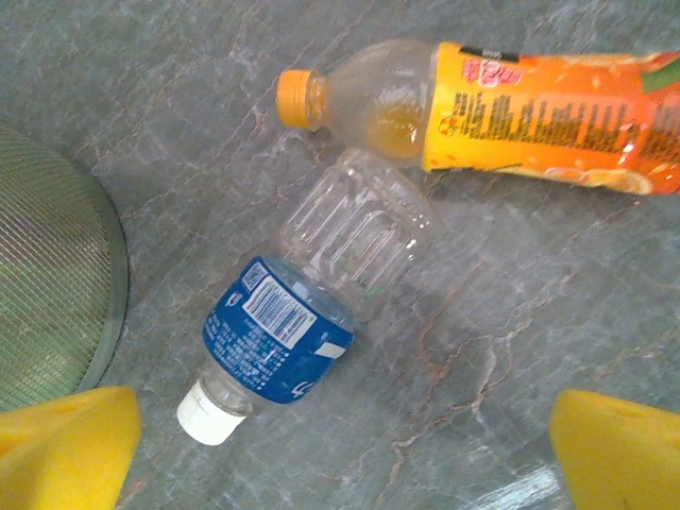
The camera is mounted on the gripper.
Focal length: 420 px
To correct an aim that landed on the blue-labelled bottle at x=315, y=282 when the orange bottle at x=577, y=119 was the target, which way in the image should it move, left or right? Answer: right
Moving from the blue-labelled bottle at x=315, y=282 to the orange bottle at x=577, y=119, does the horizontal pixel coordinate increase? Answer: yes
